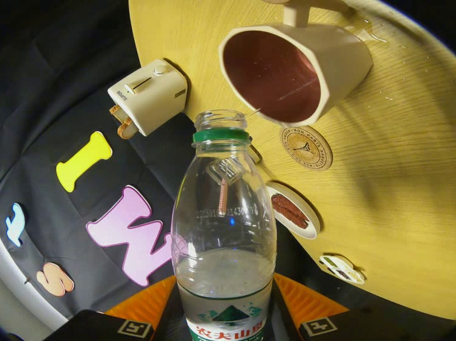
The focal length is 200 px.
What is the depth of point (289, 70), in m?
0.144
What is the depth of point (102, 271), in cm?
61.8
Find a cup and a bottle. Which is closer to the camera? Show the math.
Cup: at (294, 73), depth ≈ 14.6 cm
Bottle: at (224, 236), depth ≈ 9.1 cm
Comparison: 9.1 < 14.6
Answer: bottle
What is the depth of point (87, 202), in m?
0.627
